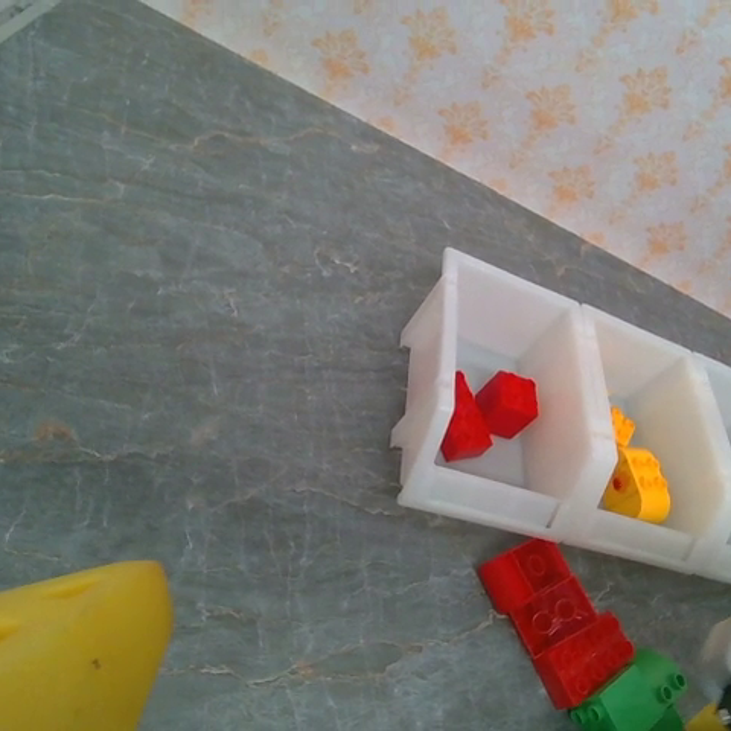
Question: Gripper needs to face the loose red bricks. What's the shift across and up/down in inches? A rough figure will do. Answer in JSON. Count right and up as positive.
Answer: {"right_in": 2, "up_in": -9}

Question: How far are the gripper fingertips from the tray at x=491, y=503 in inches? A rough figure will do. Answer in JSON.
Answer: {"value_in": 11}

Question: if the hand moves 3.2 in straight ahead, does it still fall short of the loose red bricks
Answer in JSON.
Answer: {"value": true}

